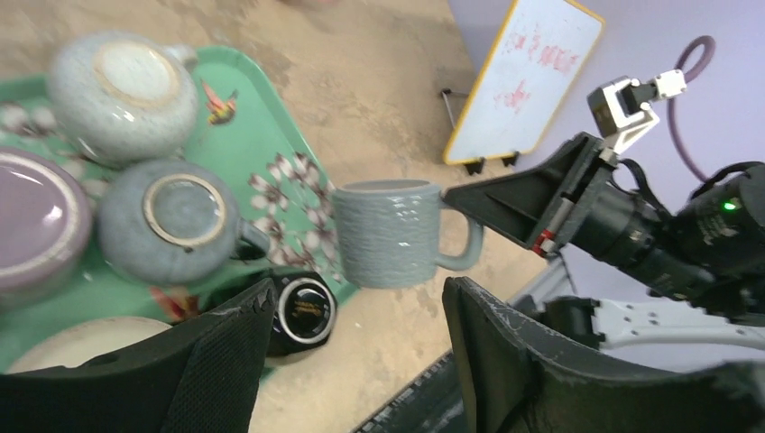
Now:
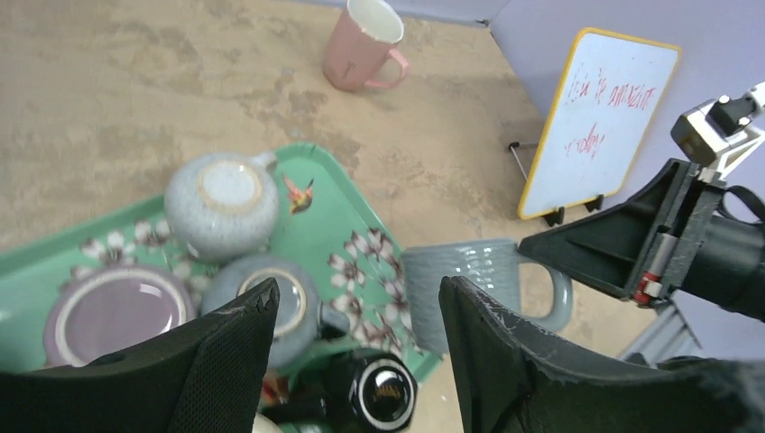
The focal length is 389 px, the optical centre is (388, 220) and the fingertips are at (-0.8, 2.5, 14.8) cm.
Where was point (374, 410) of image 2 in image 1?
[294, 326]
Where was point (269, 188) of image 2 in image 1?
[187, 86]
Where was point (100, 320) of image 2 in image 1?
out of view
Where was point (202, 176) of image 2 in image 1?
[100, 55]
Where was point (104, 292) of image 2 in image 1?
out of view
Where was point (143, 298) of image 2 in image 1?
[17, 181]
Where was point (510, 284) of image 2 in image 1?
[431, 229]
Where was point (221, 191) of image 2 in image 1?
[126, 79]
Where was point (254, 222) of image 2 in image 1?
[168, 122]
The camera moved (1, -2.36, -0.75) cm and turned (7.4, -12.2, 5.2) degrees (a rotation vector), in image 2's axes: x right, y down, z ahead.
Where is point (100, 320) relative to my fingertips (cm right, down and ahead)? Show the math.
Same point in image 1: out of view, so can't triangulate
Depth by eye ≈ 24.3 cm
Right of the camera ≈ -18.2 cm
Down from the camera ≈ 6.4 cm
Offset = (right, down, depth) - fingertips = (-18.2, 6.4, 24.3) - (-0.8, 2.5, 14.8) = (-17.4, 3.9, 9.5) cm
Would closing now pinch that exact spot? no
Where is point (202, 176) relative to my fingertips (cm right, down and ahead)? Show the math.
Same point in image 1: (100, 55)
Lens distortion: small
Corrected for the turn = (100, 55) rotated by (-7.4, 12.2, -5.2) degrees = (211, 146)
Disparity in y = 146 - 176 = -30 px
Pixels from centre = 146 - 220 = -74 px
Depth = (focal length × move down - pixels from centre × move ahead) / disparity = (389 × (-2.36) - (-74) × (-0.75)) / (-30) = (-918.04 - 55.5) / (-30) = -973.54 / (-30) = 32.5 cm
Right of the camera = (x - centre x) × depth / focal length = (202 - 388) × 32.5 / 389 = -15.5 cm
Down from the camera = (y - centre y) × depth / focal length = (176 - 220) × 32.5 / 389 = -3.7 cm
Offset = (right, down, depth) - fingertips = (-15.5, -3.7, 32.5) - (-0.8, 2.5, 14.8) = (-14.7, -6.2, 17.7) cm
Would closing now pinch that exact spot? no
